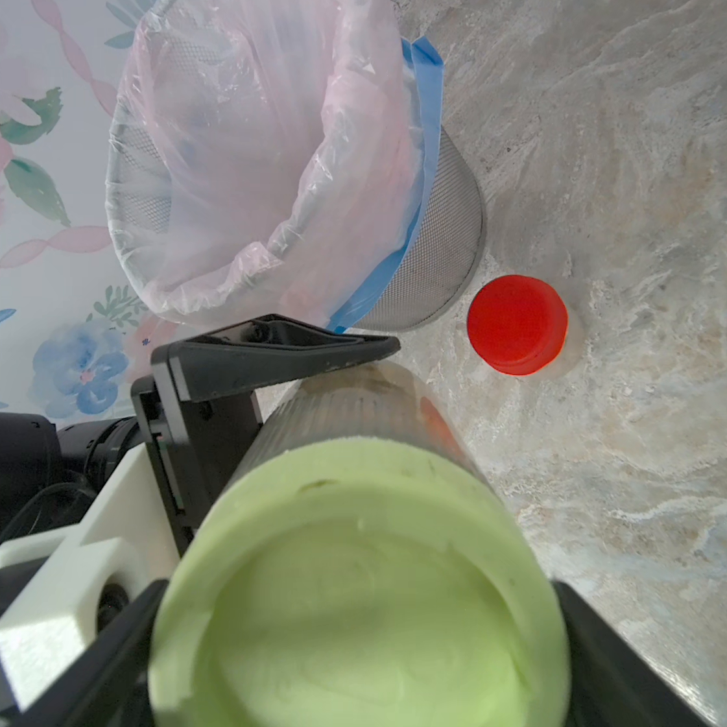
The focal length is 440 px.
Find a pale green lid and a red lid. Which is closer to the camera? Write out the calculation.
Pale green lid: at (358, 615), depth ≈ 8.1 cm
Red lid: at (518, 312), depth ≈ 32.3 cm
Comparison: 8.1 < 32.3
Answer: pale green lid
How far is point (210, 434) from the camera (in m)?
0.173
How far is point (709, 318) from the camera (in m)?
0.362
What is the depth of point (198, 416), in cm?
16.9
